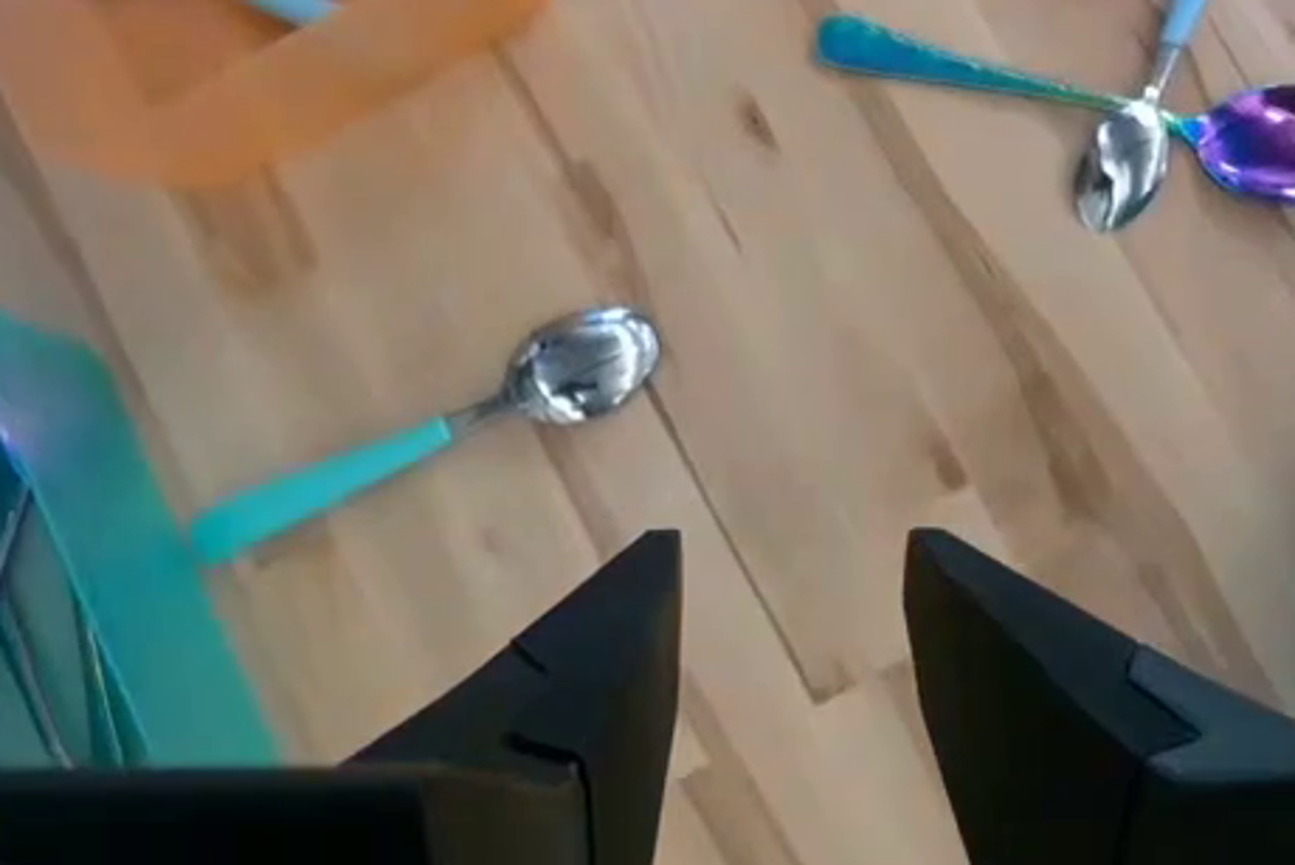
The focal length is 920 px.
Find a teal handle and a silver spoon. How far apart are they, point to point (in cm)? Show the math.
Teal handle: at (266, 511), depth ≈ 34.4 cm
Silver spoon: at (584, 362), depth ≈ 34.1 cm
Gap in the image plane ≈ 13.2 cm
Depth gap = 34.4 - 34.1 = 0.3 cm
Straight-line distance = √(gap in the image plane² + depth gap²) = √(13.2² + 0.3²) = 13.2 cm
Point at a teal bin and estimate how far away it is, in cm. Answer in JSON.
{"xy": [35, 409], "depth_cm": 31.4}
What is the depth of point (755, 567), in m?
0.336
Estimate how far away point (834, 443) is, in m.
0.336
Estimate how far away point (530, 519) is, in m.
0.344
